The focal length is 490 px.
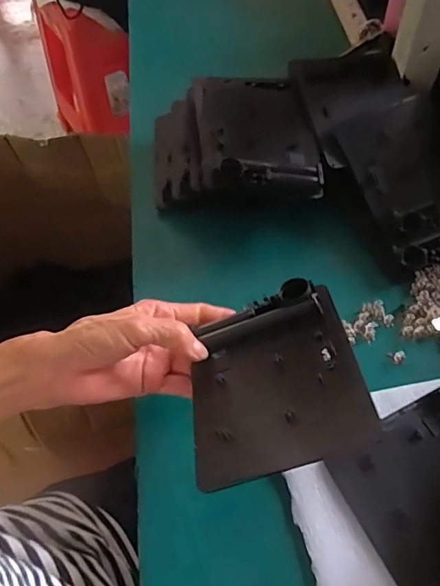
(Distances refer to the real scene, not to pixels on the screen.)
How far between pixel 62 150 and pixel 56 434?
1.486ft

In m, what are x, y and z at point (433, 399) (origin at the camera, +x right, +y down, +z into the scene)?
(0.168, 0.083, 0.388)

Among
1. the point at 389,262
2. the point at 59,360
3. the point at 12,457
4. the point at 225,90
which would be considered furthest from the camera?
the point at 12,457

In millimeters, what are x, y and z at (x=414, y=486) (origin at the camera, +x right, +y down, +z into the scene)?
(142, 141, 363)

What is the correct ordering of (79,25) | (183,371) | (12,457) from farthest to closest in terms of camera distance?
(79,25)
(12,457)
(183,371)

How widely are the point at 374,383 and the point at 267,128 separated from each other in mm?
264

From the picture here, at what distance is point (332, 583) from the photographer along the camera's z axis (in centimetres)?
33.5

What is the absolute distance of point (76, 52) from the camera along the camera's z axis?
4.608ft

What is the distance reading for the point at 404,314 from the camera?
43.6 cm

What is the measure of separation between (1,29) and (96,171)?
1572 mm

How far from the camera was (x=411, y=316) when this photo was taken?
43.4cm

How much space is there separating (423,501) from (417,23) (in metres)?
0.43

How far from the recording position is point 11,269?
3.423 feet

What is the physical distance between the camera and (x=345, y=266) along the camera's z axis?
18.18 inches

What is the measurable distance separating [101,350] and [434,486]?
259 mm

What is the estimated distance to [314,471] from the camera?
1.209 feet

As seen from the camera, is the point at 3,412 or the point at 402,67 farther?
the point at 402,67

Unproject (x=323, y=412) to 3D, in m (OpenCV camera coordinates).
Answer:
(0.061, 0.069, 0.289)

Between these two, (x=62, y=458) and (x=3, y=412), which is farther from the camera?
(x=62, y=458)

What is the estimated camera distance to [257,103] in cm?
49.7

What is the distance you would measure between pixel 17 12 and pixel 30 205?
1.57 m

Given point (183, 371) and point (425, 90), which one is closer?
point (183, 371)

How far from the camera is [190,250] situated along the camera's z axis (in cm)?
51.2
